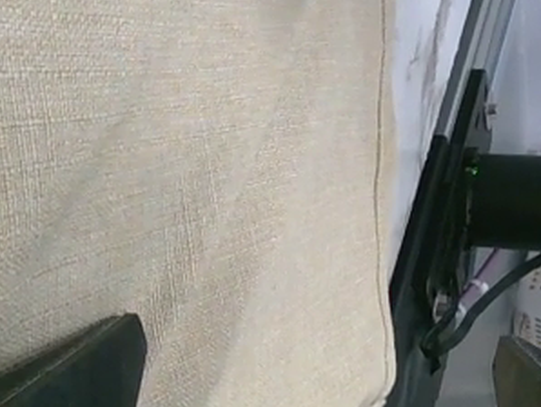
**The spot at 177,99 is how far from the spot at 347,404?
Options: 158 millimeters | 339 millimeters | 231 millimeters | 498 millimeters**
158 millimeters

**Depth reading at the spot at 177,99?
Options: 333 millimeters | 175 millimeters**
175 millimeters

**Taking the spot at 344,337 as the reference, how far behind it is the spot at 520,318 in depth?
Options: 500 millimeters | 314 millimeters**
500 millimeters

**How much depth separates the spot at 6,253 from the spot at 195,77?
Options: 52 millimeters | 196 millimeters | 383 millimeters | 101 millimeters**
52 millimeters

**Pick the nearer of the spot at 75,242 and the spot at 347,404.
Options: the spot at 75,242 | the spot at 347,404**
the spot at 75,242

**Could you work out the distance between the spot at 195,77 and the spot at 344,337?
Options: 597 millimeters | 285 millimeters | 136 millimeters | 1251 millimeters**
136 millimeters

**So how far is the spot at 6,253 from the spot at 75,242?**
18 millimeters

